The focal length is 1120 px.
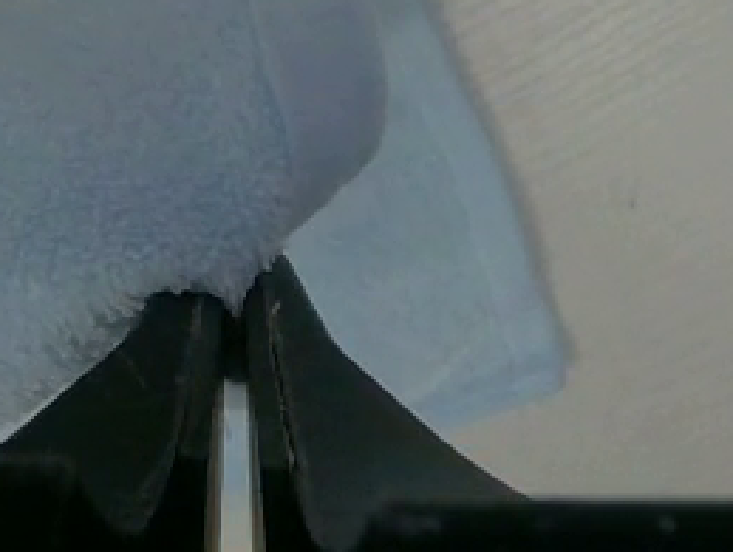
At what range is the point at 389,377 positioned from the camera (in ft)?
0.965

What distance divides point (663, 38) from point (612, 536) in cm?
23.3

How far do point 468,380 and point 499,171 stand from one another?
0.192 ft

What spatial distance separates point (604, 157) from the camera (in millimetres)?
265

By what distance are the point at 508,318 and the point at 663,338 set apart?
0.127 ft

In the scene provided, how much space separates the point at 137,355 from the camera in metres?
0.103

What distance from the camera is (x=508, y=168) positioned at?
0.266 metres

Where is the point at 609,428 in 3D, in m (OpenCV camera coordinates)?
(0.062, 0.039, 0.301)

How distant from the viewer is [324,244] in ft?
0.901

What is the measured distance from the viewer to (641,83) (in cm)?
25.7

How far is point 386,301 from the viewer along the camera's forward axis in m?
0.283

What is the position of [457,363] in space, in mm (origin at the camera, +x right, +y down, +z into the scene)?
(22, 22, 292)

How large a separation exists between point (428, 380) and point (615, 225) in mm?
62

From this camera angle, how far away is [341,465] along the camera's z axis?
3.17 inches

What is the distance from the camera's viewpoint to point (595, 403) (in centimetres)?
29.8

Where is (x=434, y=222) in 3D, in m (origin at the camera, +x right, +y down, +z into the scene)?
(0.016, -0.013, 0.273)
